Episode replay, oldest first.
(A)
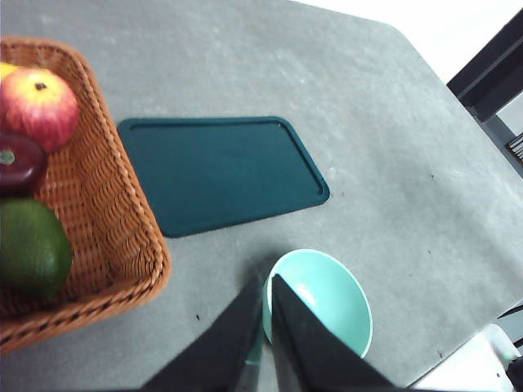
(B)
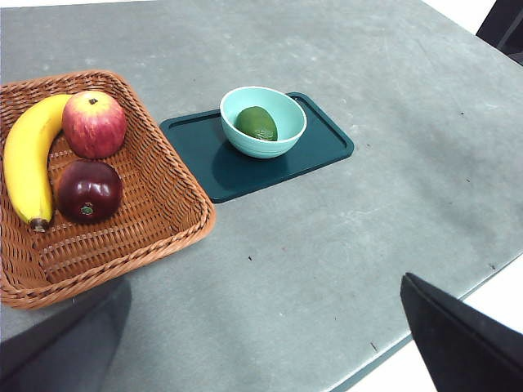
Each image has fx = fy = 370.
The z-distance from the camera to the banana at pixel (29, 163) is 15 inches.
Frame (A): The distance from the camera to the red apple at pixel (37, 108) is 13 inches.
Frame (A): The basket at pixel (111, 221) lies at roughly 13 inches from the camera.
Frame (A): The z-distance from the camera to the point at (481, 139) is 37 inches.
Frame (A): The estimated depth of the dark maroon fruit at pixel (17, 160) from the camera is 12 inches.
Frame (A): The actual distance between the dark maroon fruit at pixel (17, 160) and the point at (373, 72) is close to 30 inches.
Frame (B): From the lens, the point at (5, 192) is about 15 inches away.
